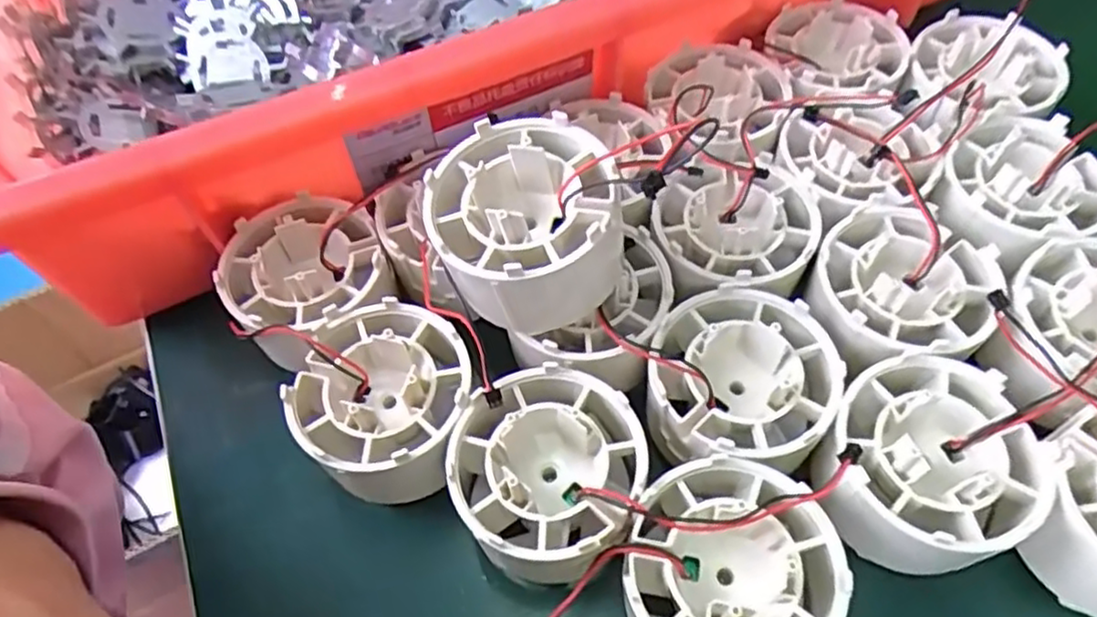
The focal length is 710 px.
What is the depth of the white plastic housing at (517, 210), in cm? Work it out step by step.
Endpoints: (526, 117), (526, 335)
Physical size ≈ 6.1 cm
Size in the image = 335 − 117 = 218 px
Distance = focal length × physical size ÷ size in the image = 710 × 6.1 ÷ 218 = 19.9 cm
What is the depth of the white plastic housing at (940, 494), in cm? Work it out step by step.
Endpoints: (810, 467), (1055, 468)
Physical size ≈ 6.6 cm
Size in the image = √((1055 − 810)² + (468 − 467)²) = 245 px
Distance = focal length × physical size ÷ size in the image = 710 × 6.6 ÷ 245 = 19.1 cm
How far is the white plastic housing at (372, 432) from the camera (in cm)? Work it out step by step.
Endpoints: (386, 298), (386, 504)
Physical size ≈ 6.3 cm
Size in the image = 504 − 298 = 206 px
Distance = focal length × physical size ÷ size in the image = 710 × 6.3 ÷ 206 = 21.7 cm
